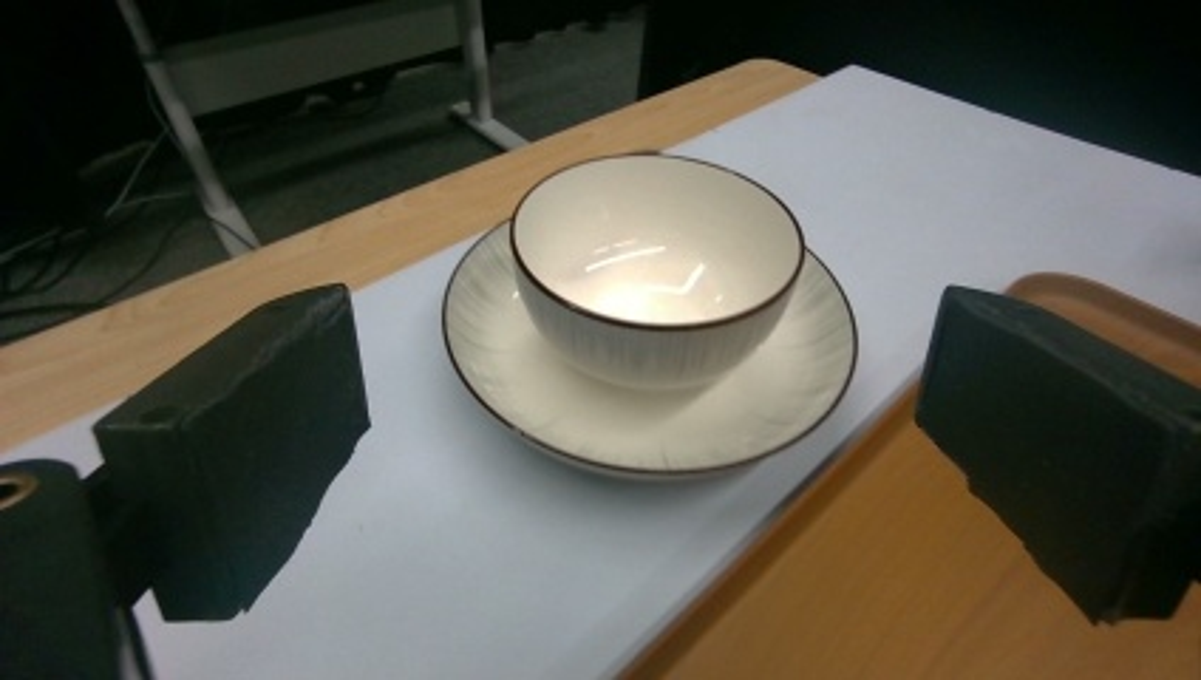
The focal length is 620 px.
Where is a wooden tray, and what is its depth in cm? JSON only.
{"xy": [885, 587], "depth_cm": 21.3}
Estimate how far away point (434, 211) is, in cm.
41.6
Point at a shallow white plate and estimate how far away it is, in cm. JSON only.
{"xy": [624, 432], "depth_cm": 25.3}
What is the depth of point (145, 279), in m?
1.343
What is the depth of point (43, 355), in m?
0.311
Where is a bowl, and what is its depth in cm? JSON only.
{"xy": [655, 245], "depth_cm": 29.9}
